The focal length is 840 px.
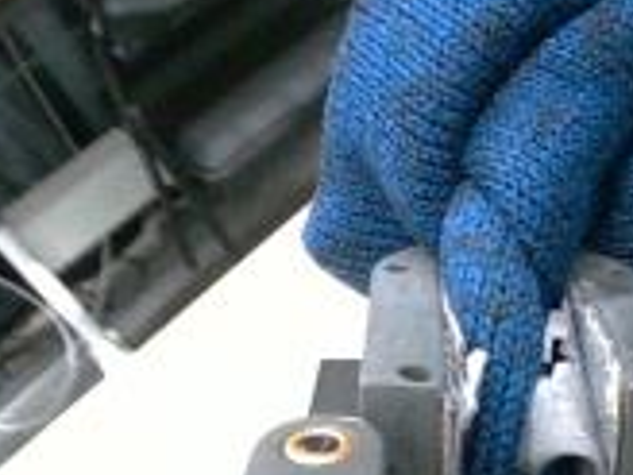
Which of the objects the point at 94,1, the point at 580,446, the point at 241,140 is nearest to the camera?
the point at 580,446

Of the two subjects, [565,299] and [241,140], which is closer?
[565,299]

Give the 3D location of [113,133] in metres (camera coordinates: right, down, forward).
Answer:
(-0.376, -0.196, 1.673)

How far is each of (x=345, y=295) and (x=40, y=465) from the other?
0.16m

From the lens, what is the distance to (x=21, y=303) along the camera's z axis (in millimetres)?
2033

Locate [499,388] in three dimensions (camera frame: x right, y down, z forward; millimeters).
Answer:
(18, 14, 78)

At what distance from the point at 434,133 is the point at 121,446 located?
0.33m

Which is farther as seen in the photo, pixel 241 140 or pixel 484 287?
pixel 241 140

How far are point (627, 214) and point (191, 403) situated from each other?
1.025 feet

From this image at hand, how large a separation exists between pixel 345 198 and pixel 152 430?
0.31 metres

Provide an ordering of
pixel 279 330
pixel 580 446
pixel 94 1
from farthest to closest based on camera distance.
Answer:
pixel 94 1 > pixel 279 330 > pixel 580 446

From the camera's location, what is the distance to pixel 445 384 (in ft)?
0.24

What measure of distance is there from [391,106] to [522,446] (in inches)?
1.45

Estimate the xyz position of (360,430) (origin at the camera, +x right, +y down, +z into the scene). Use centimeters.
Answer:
(0.4, 1.6, 6.9)

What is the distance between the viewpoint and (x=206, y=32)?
141.8 cm

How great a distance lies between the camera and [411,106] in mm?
86

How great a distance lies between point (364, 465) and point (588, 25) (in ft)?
0.17

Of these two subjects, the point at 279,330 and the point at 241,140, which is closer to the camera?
the point at 279,330

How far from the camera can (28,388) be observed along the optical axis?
1.90 m

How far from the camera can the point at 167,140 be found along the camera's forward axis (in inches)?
50.13

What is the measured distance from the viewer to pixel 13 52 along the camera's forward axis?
6.150 feet

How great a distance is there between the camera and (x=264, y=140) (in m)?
1.25

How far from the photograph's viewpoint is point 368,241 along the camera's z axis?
9.9 centimetres
